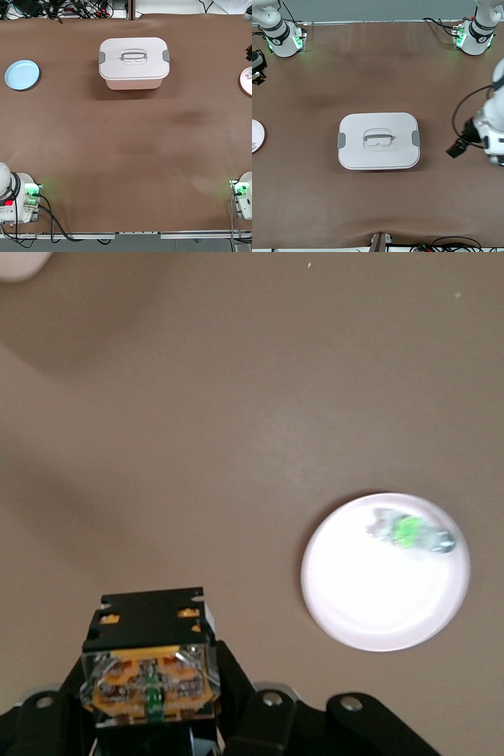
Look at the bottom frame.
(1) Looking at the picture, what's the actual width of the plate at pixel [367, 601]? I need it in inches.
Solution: 7.8 in.
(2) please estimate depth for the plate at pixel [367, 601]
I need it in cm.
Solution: 51.4 cm.
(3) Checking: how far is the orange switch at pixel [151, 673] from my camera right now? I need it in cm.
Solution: 11.4 cm.
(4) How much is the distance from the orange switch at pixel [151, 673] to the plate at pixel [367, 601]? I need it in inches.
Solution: 18.2 in.
